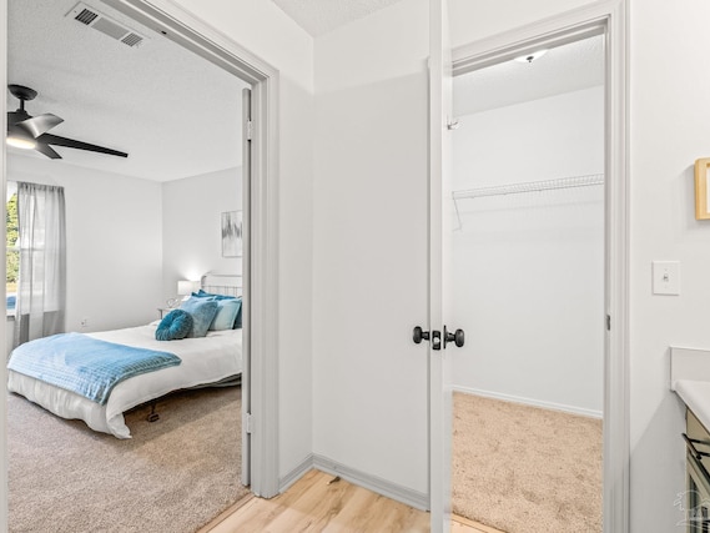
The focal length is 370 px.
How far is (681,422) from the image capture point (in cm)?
136

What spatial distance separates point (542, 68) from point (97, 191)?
219 inches

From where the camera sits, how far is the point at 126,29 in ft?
6.76

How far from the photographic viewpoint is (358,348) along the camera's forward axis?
202cm

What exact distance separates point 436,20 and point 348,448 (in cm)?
200

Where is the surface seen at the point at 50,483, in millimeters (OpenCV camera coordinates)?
(-1696, 1208, 2012)

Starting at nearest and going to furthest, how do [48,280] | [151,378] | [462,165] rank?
[151,378] < [462,165] < [48,280]

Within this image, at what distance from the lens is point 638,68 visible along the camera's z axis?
1.40 meters

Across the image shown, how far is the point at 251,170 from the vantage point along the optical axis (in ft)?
6.31

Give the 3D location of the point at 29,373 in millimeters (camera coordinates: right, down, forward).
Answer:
(-2649, 872, 2933)

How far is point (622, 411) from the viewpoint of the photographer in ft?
4.65

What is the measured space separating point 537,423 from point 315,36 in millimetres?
3038

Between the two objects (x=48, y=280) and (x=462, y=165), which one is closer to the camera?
(x=462, y=165)

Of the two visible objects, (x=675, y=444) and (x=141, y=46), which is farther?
(x=141, y=46)

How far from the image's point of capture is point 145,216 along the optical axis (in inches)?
226

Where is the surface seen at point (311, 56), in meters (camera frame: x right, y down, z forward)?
(-0.26, -1.23, 2.17)

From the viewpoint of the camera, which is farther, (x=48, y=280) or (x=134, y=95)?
(x=48, y=280)

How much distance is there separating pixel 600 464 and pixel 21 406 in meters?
4.32

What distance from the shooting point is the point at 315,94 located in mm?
2172

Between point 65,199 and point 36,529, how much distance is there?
4.46 meters

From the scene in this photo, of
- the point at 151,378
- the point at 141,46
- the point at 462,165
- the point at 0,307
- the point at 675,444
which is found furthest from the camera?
the point at 462,165

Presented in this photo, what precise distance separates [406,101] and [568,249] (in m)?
1.93

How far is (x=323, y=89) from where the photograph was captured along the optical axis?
7.01 feet
